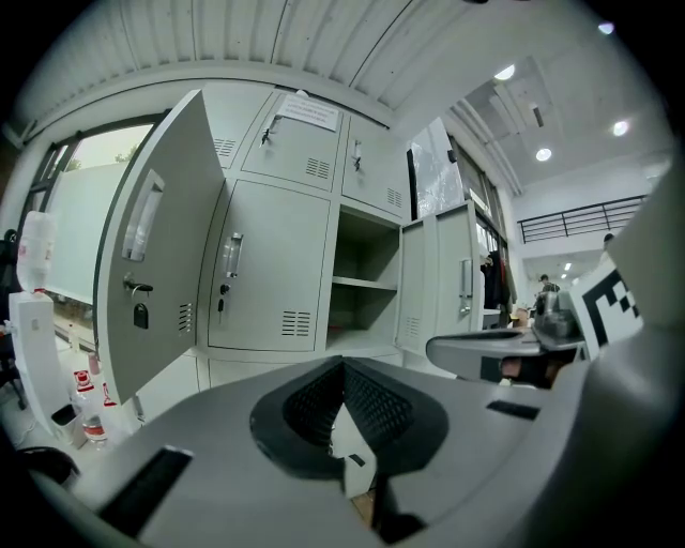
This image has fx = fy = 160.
I'd like the distance from the camera to the spot at x=443, y=200.
A) 29.1 inches
B) 14.2 inches
C) 59.6 inches
Answer:
A
I'd like the distance from the camera to the spot at x=429, y=138.
A) 61.9 inches
B) 40.9 inches
Answer:
A
I'd like the distance from the camera to the spot at x=319, y=376.
A) 3.2 inches
B) 1.9 inches
Answer:
A
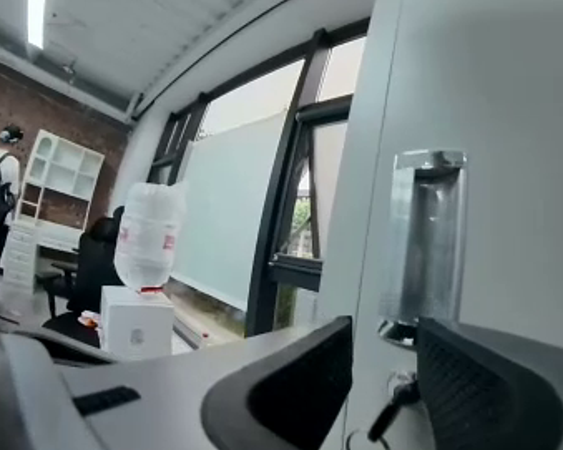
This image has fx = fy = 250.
I'd like the distance from the camera to the recessed metal handle at x=429, y=241.
A) 4.4 inches
B) 2.9 inches
C) 6.8 inches
Answer:
A
I'd like the distance from the camera to the spot at x=545, y=90.
A) 0.7 inches
B) 1.4 inches
C) 2.8 inches
Answer:
C
I'd like the distance from the camera to the spot at x=357, y=57.
A) 51.6 inches
B) 25.7 inches
Answer:
A
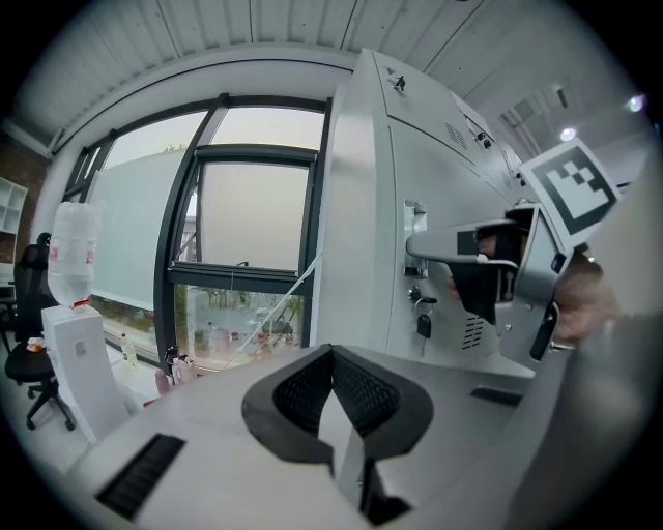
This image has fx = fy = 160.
I'd like the distance from the camera to the spot at x=252, y=130.
A) 35.6 inches
B) 17.0 inches
Answer:
A
I'd like the distance from the camera to the spot at x=451, y=237.
A) 18.9 inches
B) 4.6 inches
C) 9.3 inches
D) 2.2 inches
Answer:
B
I'd like the distance from the camera to the spot at x=333, y=359.
A) 4.0 inches
B) 2.2 inches
Answer:
A
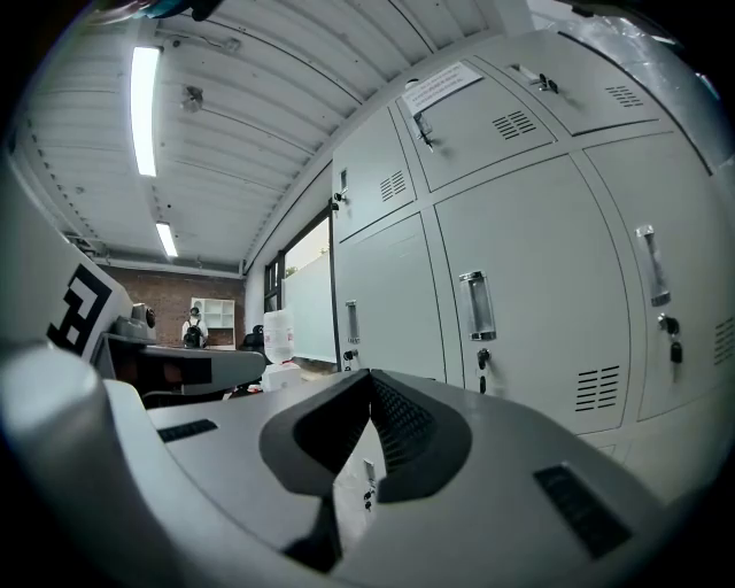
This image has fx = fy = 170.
I'd like the distance from the camera to the door handle at x=476, y=304.
A) 9.8 inches
B) 20.2 inches
C) 4.8 inches
D) 41.6 inches
Answer:
A
I'd like the distance from the camera to the spot at x=219, y=298.
A) 1044.1 inches
B) 136.6 inches
C) 269.1 inches
D) 530.1 inches
Answer:
B
I'd like the distance from the camera to the spot at x=418, y=209.
A) 51.3 inches
B) 25.8 inches
C) 13.0 inches
Answer:
C
